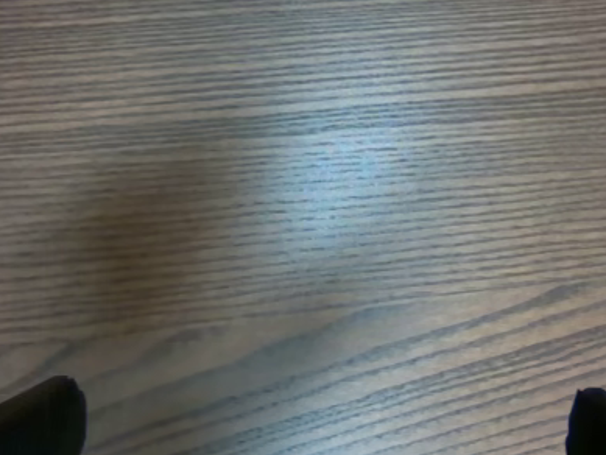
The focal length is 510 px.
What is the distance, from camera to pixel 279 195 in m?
0.23

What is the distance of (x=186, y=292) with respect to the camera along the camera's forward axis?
228 mm

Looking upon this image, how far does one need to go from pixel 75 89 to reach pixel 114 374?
124 millimetres

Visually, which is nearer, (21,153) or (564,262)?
(21,153)

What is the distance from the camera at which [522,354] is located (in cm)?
24.4

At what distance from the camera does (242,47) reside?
0.22 meters

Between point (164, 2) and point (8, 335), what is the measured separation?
158mm

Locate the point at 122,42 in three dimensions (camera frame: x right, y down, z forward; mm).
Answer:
(-76, -78, 218)

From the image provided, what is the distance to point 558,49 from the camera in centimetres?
23.4

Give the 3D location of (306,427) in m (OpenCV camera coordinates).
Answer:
(0.002, 0.094, 0.238)

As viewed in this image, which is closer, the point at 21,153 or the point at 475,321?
the point at 21,153

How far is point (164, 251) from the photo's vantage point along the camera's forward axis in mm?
226

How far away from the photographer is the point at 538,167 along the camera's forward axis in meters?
0.24

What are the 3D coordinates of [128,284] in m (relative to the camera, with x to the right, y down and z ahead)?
(-0.076, 0.025, 0.226)

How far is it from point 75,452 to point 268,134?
15.6cm

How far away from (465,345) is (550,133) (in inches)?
4.34

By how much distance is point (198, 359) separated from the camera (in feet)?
0.76

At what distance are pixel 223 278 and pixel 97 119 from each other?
3.41 inches

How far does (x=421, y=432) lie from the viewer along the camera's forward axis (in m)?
0.24

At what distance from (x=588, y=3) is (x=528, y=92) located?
5.2 centimetres
